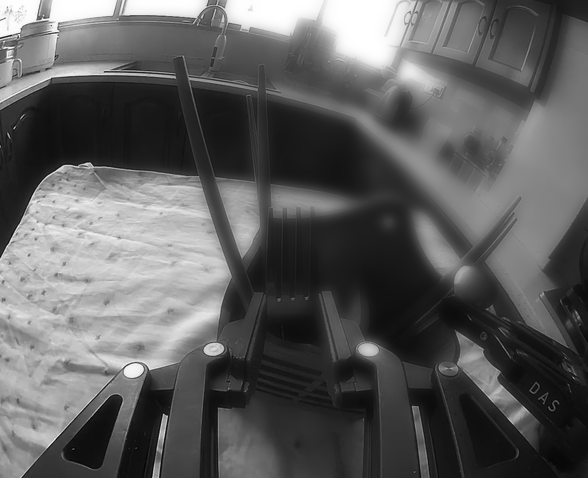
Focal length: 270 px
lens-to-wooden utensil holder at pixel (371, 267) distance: 6.9 inches
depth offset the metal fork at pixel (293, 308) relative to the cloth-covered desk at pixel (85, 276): -3.9 inches
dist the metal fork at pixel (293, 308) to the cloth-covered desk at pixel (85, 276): 9.8 inches
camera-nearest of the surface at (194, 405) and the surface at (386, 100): The surface at (194, 405)
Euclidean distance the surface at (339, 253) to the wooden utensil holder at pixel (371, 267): 1.0 inches
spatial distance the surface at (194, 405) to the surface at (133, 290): 9.4 inches
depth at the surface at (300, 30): 43.8 inches
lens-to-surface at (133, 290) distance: 9.6 inches
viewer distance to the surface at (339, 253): 6.8 inches
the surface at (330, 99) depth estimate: 52.6 inches
